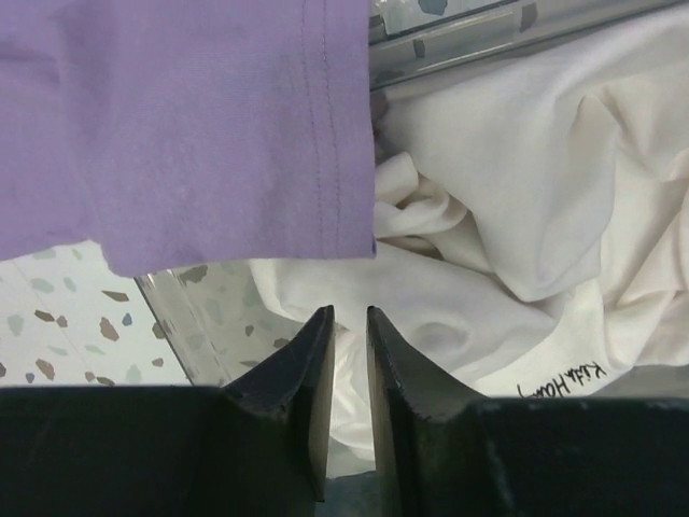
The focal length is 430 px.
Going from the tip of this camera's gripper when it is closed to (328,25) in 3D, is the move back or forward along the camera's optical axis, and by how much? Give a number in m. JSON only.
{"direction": "back", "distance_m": 0.027}

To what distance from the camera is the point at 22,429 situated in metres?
0.03

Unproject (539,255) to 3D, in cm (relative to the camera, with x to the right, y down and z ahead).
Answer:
(7.2, -0.4, 16.2)

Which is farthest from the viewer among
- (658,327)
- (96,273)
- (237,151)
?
(96,273)

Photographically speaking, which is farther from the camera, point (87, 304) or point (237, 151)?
point (87, 304)

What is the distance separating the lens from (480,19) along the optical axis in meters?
0.13

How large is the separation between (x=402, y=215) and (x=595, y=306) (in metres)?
0.16

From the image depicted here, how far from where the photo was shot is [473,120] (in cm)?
14.4

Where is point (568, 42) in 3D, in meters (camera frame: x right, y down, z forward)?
(0.069, -0.071, 0.134)

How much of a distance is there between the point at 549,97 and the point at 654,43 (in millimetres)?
40

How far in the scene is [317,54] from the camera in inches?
4.94

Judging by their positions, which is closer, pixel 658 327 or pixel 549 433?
pixel 549 433

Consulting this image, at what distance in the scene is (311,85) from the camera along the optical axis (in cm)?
12.9

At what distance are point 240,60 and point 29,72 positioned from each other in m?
0.17

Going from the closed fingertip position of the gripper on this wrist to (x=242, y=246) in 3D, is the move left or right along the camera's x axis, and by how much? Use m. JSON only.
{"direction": "left", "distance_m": 0.041}

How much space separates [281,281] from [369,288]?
0.05 meters

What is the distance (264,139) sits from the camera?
141 millimetres

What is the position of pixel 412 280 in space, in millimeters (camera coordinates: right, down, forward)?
(24, 6, 172)

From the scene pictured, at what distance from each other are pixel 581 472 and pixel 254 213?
0.14 metres

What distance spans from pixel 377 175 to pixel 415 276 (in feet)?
0.14

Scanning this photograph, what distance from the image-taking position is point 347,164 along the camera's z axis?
137mm

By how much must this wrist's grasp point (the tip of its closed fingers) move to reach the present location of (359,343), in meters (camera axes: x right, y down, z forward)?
(0.004, 0.022, 0.068)

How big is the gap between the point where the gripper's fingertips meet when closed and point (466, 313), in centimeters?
5.0

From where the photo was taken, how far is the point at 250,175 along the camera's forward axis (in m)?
0.15

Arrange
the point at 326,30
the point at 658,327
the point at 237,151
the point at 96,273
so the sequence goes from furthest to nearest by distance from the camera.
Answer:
the point at 96,273, the point at 658,327, the point at 237,151, the point at 326,30

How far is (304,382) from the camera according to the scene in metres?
0.08
